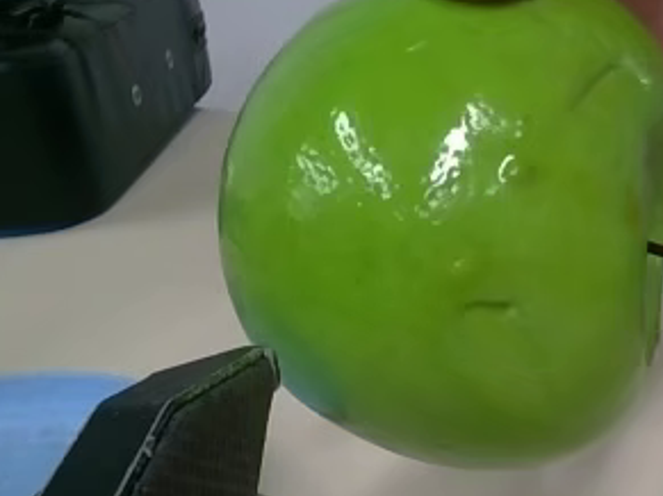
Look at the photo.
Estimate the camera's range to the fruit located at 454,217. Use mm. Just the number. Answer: 103
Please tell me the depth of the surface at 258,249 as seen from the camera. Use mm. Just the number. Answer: 116
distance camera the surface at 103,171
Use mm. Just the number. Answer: 598
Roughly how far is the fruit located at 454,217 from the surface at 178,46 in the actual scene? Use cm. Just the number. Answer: 68
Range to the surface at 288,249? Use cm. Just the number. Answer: 11
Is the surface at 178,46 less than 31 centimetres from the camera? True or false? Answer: False
